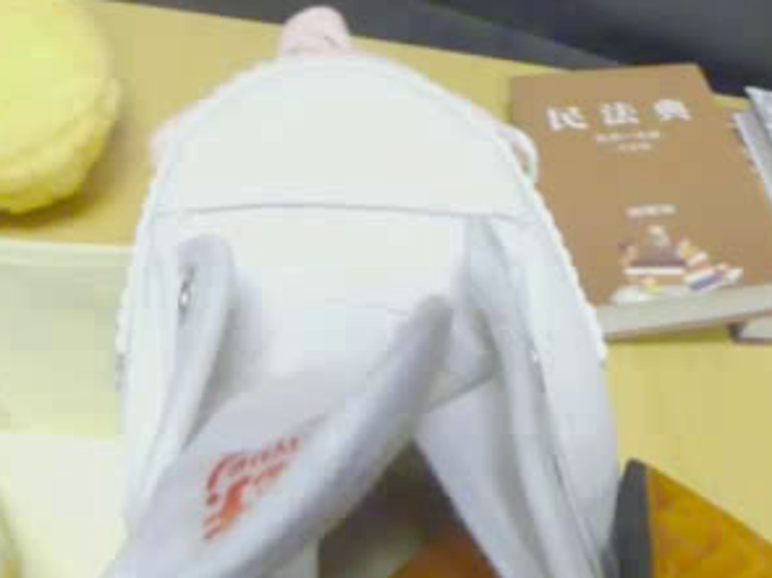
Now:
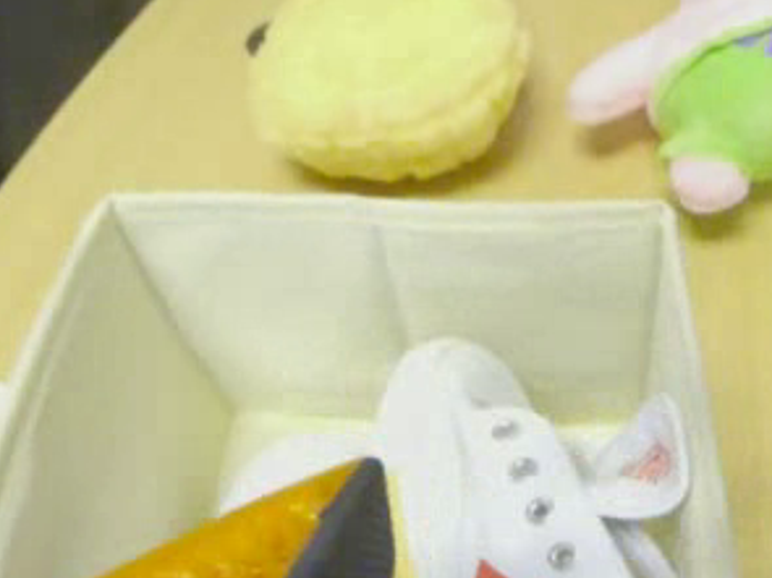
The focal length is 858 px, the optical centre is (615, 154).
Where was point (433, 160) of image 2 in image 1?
[23, 197]
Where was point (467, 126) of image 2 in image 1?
[52, 168]
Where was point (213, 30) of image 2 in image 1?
out of view
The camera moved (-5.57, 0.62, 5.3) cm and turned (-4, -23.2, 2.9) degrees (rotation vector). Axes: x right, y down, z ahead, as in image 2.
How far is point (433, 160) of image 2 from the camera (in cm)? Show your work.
In image 1: (23, 197)
Lens distortion: too large to triangulate
Estimated depth ≈ 48.0 cm
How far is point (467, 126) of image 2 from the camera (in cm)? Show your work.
In image 1: (52, 168)
Lens distortion: too large to triangulate
Estimated depth ≈ 47.0 cm
